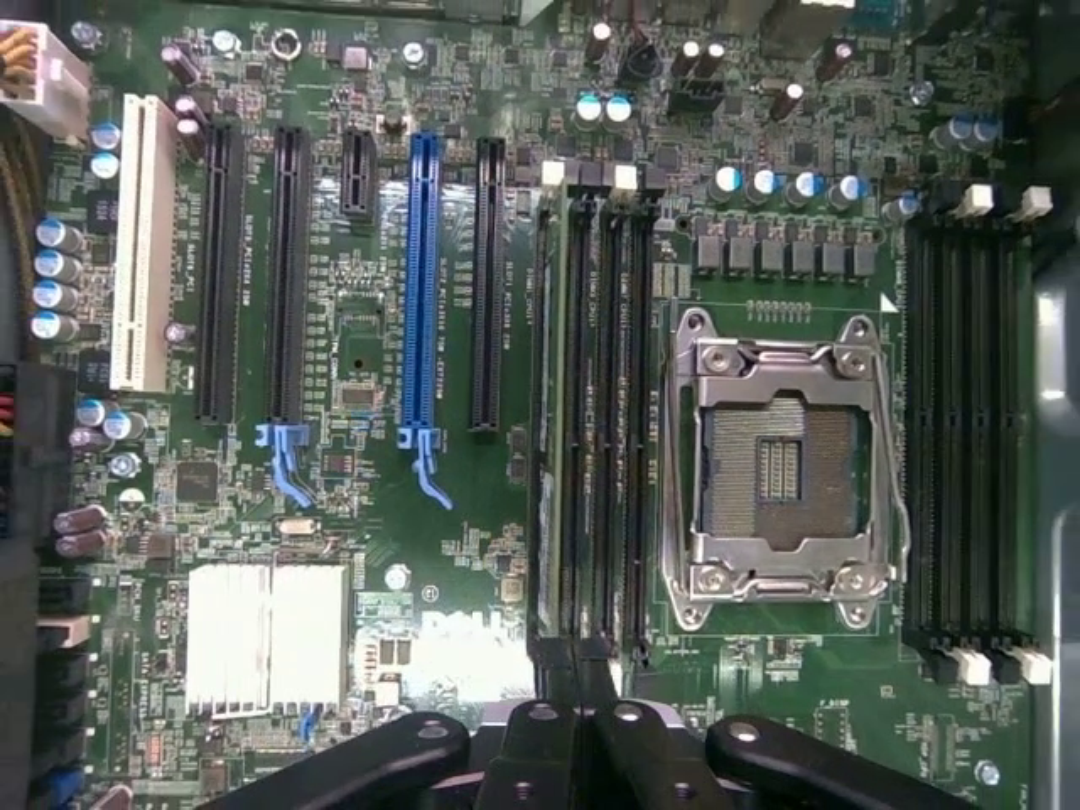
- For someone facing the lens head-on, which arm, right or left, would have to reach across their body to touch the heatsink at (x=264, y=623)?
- Left
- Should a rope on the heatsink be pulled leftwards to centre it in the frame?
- No
